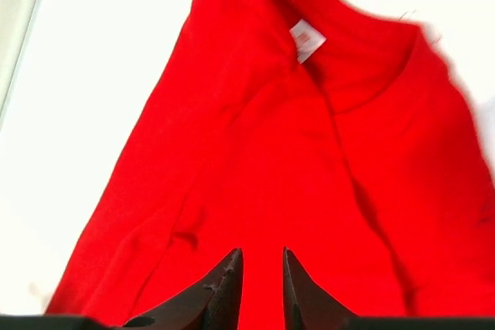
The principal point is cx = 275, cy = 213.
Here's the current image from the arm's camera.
**Question:** I'm trying to figure out where the white label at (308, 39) is compared to the tips of the gripper fingers. Can you give me x, y, z in inches? The axes follow the camera: x forward, y left, z up.
**Answer:** (4.4, -1.2, 5.8)

